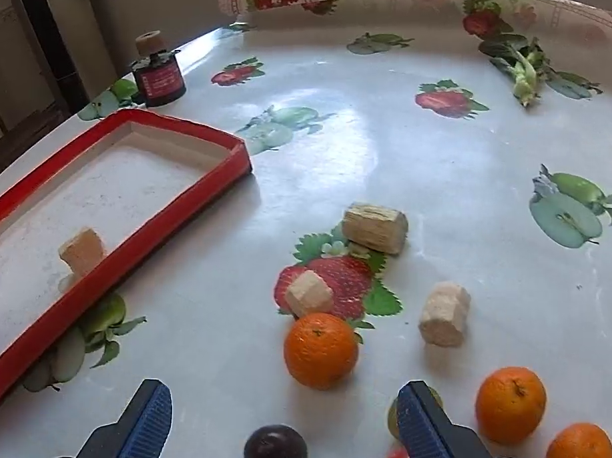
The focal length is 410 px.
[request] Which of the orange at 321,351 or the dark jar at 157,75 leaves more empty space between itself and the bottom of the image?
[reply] the dark jar
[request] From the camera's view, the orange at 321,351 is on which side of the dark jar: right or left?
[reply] right
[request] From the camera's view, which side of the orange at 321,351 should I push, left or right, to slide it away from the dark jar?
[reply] left
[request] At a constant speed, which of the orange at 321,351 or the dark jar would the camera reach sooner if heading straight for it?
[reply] the orange
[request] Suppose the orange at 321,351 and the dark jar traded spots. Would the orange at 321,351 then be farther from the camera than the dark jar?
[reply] yes
